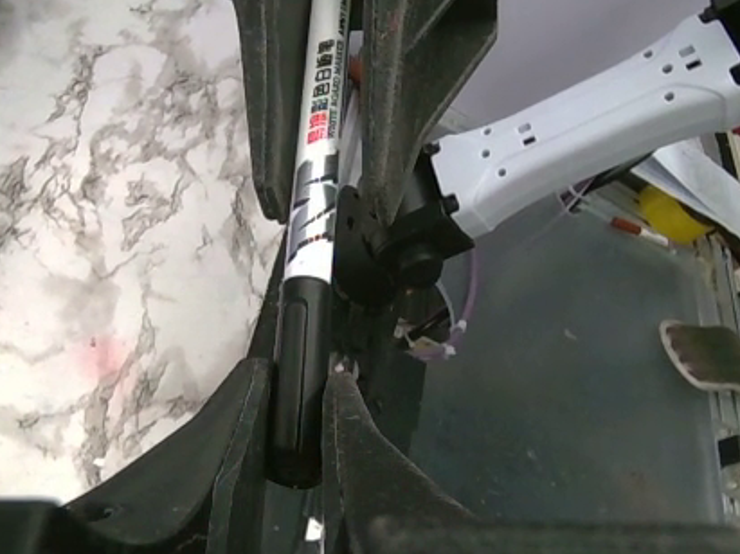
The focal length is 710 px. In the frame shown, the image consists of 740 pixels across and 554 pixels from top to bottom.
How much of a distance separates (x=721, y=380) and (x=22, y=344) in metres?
0.730

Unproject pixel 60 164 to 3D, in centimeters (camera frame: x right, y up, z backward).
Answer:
(-23.5, 8.5, -52.2)

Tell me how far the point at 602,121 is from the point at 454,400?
0.268 meters

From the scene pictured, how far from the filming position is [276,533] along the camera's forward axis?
18.78 inches

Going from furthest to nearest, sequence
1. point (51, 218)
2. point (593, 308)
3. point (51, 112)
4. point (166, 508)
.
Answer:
point (593, 308), point (51, 112), point (51, 218), point (166, 508)

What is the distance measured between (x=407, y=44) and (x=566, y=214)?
73.0 cm

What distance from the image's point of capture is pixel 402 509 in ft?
0.253

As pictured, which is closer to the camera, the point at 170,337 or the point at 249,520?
the point at 249,520

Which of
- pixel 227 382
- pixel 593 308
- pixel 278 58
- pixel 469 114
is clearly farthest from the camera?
pixel 469 114

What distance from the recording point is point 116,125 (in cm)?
56.7

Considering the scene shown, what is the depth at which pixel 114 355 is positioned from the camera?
47.4 cm

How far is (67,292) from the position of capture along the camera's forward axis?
1.565 feet

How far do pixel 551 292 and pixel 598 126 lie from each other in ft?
1.045

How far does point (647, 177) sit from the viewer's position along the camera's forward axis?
35.00 inches

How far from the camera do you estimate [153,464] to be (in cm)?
8.9

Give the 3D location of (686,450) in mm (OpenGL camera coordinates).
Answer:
(333, -184, -759)

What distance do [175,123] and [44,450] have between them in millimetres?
304

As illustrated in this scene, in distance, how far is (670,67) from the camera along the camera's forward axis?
18.39 inches

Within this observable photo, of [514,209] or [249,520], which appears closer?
[249,520]

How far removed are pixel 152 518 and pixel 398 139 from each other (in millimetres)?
105

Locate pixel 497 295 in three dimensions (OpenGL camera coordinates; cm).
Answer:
(12.7, -1.9, -71.6)

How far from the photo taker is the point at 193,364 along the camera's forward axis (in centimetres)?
50.3
